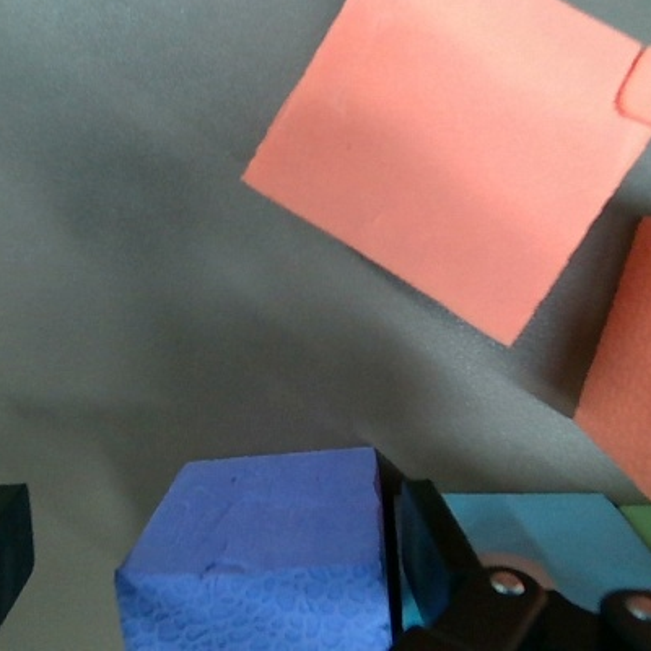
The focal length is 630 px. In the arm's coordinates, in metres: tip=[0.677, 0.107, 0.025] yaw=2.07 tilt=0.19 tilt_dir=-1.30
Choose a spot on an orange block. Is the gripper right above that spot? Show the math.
Orange block: pixel (467, 117)
Going straight down, the gripper lands at: (217, 492)
Offset right in the image ≈ 0.057 m
Offset up in the image ≈ 0.090 m
Image right, in the arm's axes = (cos(yaw), sin(yaw)) = (cos(2.07), sin(2.07)) = (-0.479, 0.878)
Image up, in the arm's axes = (-sin(yaw), cos(yaw)) = (-0.878, -0.479)
Move = offset right * image right + offset up * image up = 0.057 * (-0.479, 0.878) + 0.090 * (-0.878, -0.479) = (-0.106, 0.007) m
New position = tip + move = (0.677, 0.107) + (-0.106, 0.007) = (0.571, 0.114) m
Distance to move = sqrt((-0.106)^2 + 0.007^2) = 0.106 m
Lined up (within 0.02 m)? 0.106 >= 0.02, so no
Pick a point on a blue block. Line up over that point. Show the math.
Blue block: pixel (257, 554)
Going straight down, the gripper lands at: (217, 492)
Offset right in the image ≈ 0.015 m
Offset up in the image ≈ -0.002 m
Image right, in the arm's axes = (cos(yaw), sin(yaw)) = (cos(2.07), sin(2.07)) = (-0.479, 0.878)
Image up, in the arm's axes = (-sin(yaw), cos(yaw)) = (-0.878, -0.479)
Move = offset right * image right + offset up * image up = 0.015 * (-0.479, 0.878) + (-0.002) * (-0.878, -0.479) = (-0.005, 0.014) m
New position = tip + move = (0.677, 0.107) + (-0.005, 0.014) = (0.672, 0.121) m
Distance to move = sqrt((-0.005)^2 + 0.014^2) = 0.015 m
Already lined up (within 0.02 m)? 0.015 < 0.02, so yes
